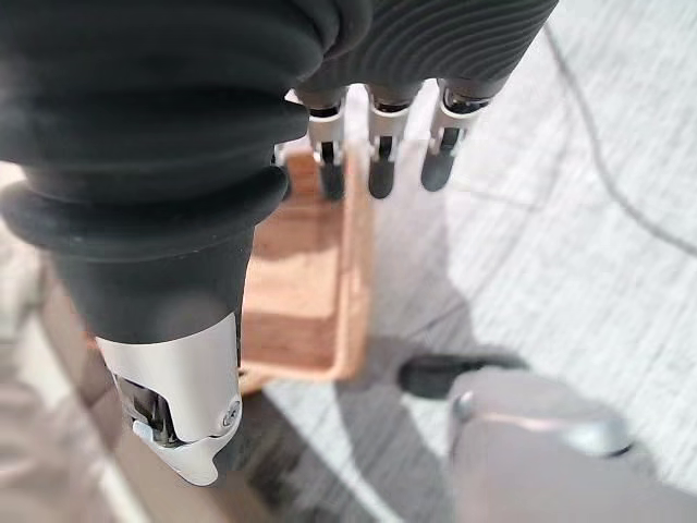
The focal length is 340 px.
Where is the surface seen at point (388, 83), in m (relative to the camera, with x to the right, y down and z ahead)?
(0.018, -0.063, 0.112)

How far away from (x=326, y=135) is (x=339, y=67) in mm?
56

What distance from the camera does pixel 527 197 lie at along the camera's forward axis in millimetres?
519

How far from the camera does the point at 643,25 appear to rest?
0.52 m

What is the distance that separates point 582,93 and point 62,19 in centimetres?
68.2

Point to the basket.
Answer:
[354, 283]

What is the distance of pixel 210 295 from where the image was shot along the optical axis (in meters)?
0.08

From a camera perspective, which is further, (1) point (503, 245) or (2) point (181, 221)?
(1) point (503, 245)

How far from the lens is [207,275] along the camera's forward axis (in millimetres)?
75

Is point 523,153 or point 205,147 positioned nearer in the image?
point 205,147

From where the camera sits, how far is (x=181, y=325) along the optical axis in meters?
0.08

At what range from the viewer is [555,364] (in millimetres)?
471

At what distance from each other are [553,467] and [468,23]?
0.25m

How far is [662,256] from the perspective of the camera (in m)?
0.46

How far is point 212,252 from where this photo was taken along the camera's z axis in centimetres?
7.3

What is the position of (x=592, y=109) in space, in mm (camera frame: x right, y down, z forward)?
(391, -253, 515)

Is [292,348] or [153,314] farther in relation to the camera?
[292,348]

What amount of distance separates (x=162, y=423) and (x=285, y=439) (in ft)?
1.73
